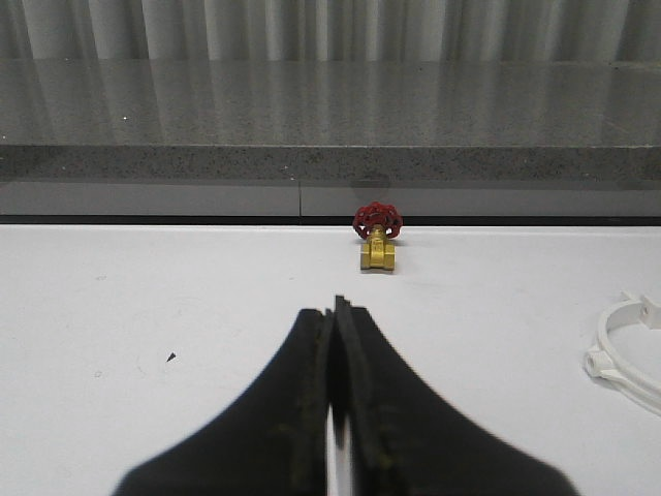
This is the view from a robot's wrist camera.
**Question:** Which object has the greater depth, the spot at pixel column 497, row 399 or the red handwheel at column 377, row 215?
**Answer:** The red handwheel at column 377, row 215.

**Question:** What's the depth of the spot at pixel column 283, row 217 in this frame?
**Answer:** 59.8 cm.

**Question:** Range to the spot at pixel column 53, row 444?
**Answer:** 31.6 cm.

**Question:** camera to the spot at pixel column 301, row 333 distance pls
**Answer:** 10.8 cm.

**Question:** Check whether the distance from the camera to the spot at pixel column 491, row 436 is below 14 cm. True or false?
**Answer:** True.

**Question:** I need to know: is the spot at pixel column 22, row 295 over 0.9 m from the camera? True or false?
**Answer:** False.

